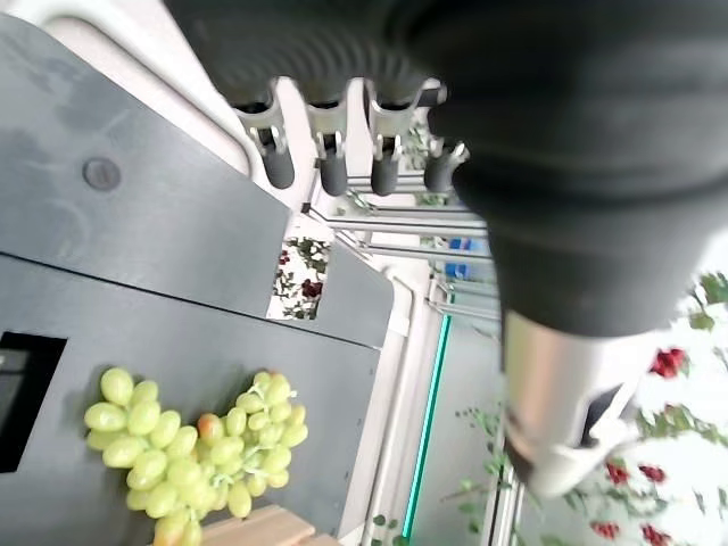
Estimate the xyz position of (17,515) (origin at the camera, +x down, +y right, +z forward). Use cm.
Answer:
(15.1, -24.0, 23.7)

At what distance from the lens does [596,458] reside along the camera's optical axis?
0.08 meters

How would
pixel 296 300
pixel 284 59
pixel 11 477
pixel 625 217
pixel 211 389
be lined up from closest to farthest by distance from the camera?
pixel 625 217 → pixel 284 59 → pixel 11 477 → pixel 211 389 → pixel 296 300

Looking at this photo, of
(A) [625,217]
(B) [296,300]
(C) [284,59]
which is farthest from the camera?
(B) [296,300]

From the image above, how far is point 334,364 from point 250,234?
0.866 feet

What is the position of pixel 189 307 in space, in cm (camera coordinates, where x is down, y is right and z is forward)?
(1.3, -17.2, 33.8)

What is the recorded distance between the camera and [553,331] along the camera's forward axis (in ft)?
0.21

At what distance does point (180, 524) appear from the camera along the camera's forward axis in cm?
29.3

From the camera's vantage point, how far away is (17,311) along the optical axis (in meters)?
0.23

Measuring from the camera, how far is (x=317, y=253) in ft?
1.66

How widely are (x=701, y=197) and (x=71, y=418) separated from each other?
35.6cm

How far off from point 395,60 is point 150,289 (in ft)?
1.01

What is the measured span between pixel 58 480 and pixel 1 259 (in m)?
0.16

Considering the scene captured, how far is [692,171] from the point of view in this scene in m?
0.04

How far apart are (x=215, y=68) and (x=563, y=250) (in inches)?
3.14

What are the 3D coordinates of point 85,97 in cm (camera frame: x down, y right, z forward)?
(-14.1, -20.5, 25.5)

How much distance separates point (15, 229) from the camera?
8.86 inches

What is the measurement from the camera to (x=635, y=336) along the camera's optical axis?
0.199 ft

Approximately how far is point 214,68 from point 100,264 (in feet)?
0.85

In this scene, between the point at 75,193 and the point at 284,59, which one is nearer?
the point at 284,59

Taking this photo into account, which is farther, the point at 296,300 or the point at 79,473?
the point at 296,300

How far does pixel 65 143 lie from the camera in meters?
0.25

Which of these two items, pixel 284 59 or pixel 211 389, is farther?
pixel 211 389
